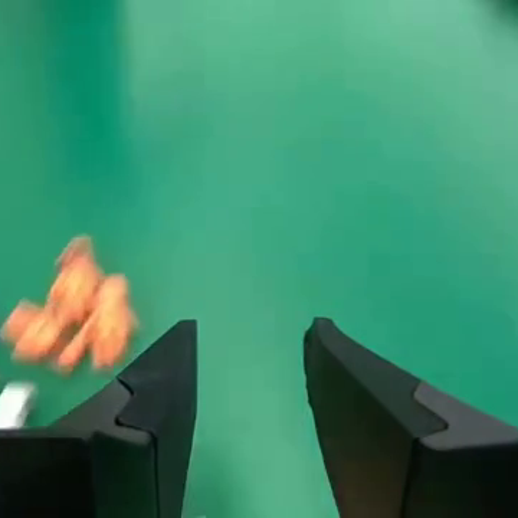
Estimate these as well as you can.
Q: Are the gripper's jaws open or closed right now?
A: They're open.
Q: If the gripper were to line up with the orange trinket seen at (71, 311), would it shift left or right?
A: left
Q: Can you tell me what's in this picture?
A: A blurry view over a green surface shows two dark gripper fingers, a lumpy orange object on the left, and a bit of something white at the left edge.
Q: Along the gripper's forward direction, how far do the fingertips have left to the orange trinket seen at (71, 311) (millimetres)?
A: roughly 89 mm
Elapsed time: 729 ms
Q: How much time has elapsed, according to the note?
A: The elapsed time is 729 ms.
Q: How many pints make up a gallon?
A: There are 8 pints in a gallon.
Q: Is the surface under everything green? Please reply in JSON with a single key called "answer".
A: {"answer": "yes"}
